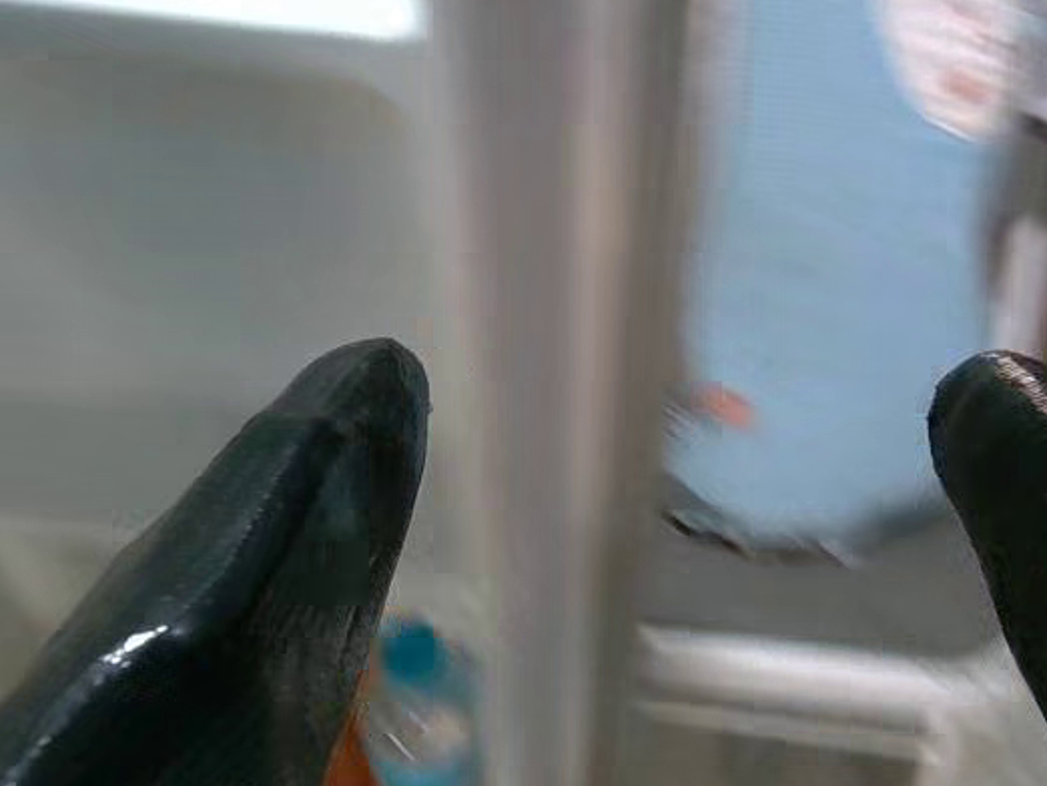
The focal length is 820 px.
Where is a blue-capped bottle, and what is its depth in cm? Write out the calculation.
Location: (418, 720)
Endpoints: (364, 714), (472, 714)
Apparent size = 472 - 364 = 108 px
Real size ≈ 6.1 cm
Depth = focal length · real size / apparent size = 820 · 6.1 / 108 = 46.3 cm
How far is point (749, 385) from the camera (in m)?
0.57
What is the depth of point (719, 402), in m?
0.57
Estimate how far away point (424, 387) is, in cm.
10.5
